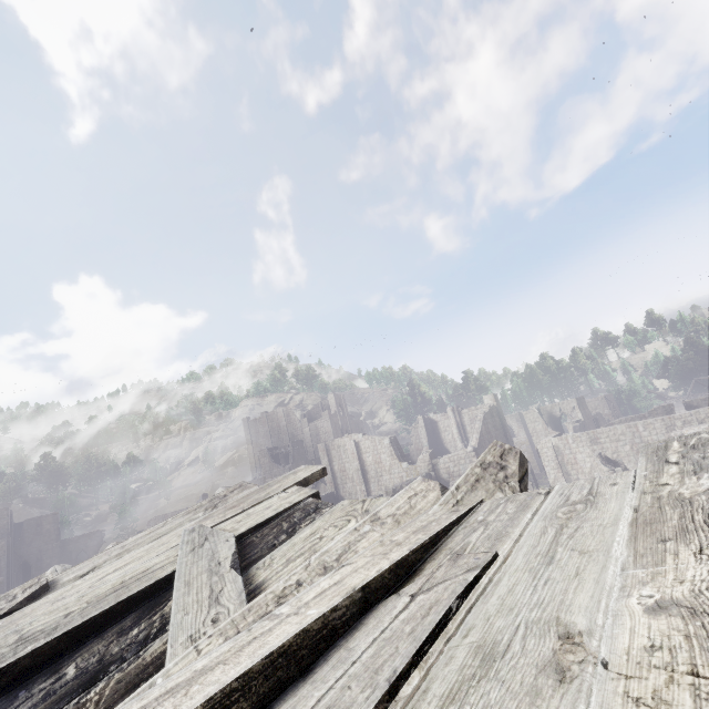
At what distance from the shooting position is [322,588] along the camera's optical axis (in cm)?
222

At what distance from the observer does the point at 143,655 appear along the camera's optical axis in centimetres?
262

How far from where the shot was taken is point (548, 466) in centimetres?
3106

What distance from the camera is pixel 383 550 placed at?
8.41ft

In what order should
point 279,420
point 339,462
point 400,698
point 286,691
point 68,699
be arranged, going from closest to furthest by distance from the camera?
1. point 400,698
2. point 286,691
3. point 68,699
4. point 339,462
5. point 279,420

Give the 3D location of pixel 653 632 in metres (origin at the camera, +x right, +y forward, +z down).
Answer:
(0.87, 1.04, 0.81)

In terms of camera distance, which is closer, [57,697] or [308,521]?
[57,697]

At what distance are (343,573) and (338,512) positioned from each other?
5.43 ft

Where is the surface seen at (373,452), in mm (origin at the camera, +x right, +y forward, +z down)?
(2222, 40625, 11235)

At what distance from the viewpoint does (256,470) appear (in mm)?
74875

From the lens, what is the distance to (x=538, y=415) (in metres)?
44.6

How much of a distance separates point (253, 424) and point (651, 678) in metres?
80.9

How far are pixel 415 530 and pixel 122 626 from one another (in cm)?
261

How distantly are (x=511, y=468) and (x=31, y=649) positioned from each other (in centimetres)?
417

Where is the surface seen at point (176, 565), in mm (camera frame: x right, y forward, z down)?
(-1746, 3480, 2072)

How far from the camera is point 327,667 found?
1535mm

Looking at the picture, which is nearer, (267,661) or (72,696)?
(267,661)

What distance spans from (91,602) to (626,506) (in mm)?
4293

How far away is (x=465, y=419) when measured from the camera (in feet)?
142

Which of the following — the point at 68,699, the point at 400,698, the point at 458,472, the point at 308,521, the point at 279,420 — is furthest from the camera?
the point at 279,420

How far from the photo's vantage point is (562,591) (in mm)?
1436

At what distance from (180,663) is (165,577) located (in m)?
1.36

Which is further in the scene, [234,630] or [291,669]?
[234,630]
